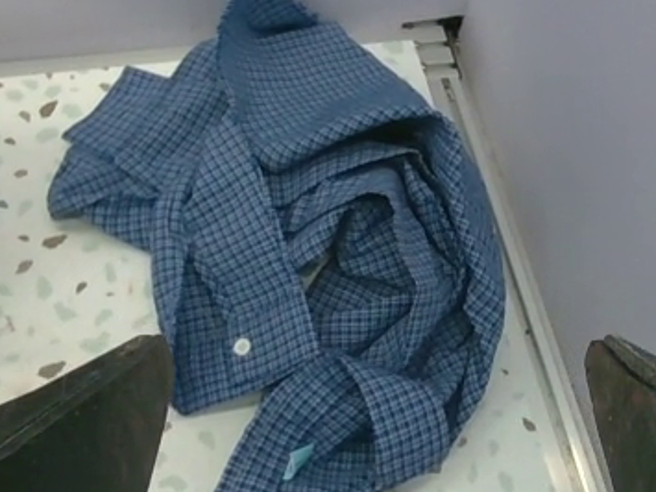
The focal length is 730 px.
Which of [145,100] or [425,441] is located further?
[145,100]

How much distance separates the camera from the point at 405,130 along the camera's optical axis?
53.8 cm

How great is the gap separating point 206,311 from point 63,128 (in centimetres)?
22.4

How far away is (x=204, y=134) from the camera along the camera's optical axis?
63.9 centimetres

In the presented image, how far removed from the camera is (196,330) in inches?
21.65

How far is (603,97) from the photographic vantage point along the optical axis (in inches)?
19.34

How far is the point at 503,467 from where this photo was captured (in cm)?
52.0

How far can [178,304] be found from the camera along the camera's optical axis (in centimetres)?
53.0

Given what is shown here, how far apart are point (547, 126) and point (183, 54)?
34.9cm

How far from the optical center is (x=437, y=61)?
0.73 metres

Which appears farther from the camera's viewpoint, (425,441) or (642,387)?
(425,441)

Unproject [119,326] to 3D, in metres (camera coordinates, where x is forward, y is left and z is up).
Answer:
(0.561, 0.157, -0.061)

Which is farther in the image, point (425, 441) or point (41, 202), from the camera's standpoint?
point (41, 202)

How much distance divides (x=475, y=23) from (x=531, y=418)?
39.6cm

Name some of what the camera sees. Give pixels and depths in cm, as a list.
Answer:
- blue shirt (331, 252): 57.0 cm

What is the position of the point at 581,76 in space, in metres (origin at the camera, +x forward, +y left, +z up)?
(0.521, -0.185, 0.124)

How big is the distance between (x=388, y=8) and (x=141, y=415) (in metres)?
0.65

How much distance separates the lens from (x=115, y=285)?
22.73 inches
